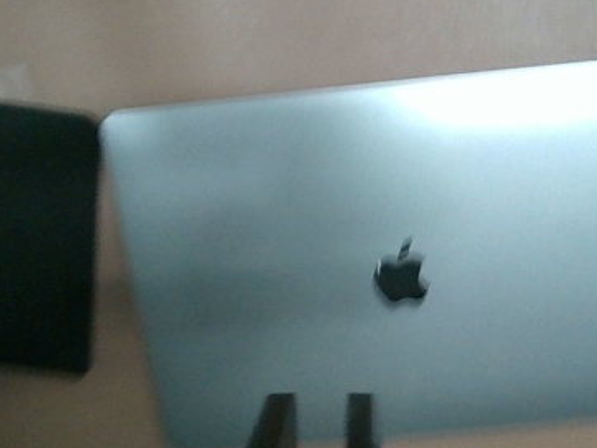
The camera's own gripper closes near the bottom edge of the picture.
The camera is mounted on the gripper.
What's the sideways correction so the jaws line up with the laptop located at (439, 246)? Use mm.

53 mm to the right

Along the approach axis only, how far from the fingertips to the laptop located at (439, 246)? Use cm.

about 19.2 cm

